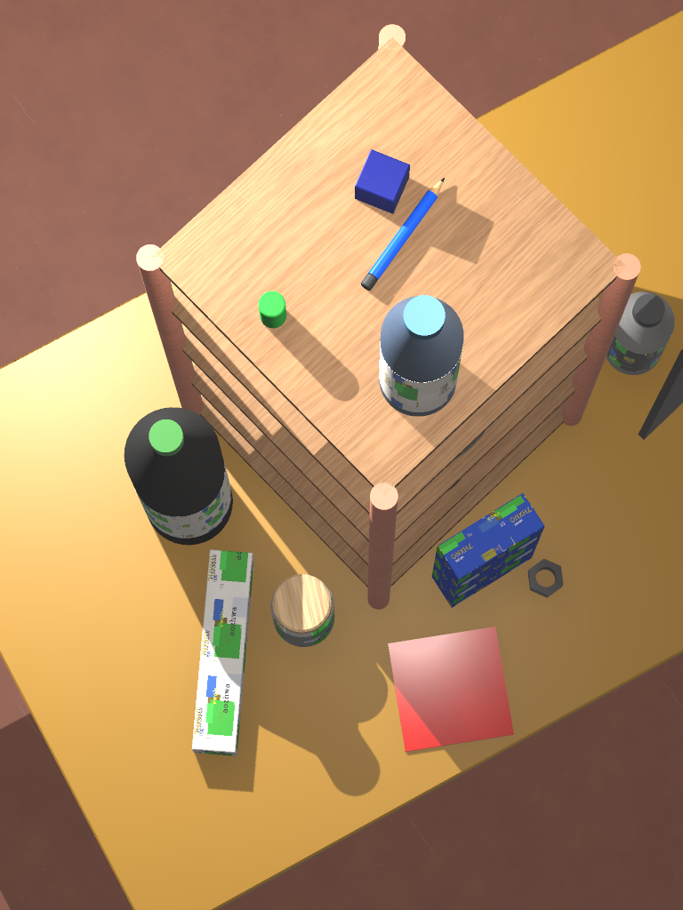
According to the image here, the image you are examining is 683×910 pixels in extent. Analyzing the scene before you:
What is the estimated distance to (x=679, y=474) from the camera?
2514 millimetres

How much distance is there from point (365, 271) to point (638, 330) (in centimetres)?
49.5

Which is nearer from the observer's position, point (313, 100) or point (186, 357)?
point (186, 357)

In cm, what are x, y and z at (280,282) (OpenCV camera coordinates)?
(-4.9, -13.8, 200.1)

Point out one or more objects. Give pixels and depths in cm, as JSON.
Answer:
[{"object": "tile", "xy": [450, 689], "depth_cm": 246.7}, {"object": "bottle", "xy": [641, 334], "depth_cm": 242.1}]

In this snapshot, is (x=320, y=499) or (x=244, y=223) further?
(x=320, y=499)

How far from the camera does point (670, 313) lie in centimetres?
243.6

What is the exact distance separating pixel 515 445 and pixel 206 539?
1.102ft

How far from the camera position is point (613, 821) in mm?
3117

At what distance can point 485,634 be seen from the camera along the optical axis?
2.48 metres

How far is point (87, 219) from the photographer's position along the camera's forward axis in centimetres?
328.2

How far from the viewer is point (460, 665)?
8.111 feet

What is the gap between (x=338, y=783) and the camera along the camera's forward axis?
2.45m

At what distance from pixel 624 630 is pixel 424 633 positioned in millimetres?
198

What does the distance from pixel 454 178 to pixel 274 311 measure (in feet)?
0.63

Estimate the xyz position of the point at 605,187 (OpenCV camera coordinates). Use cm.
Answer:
(27.1, -27.6, 257.7)

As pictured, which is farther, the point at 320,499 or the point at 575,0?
the point at 575,0

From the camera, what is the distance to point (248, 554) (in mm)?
2460
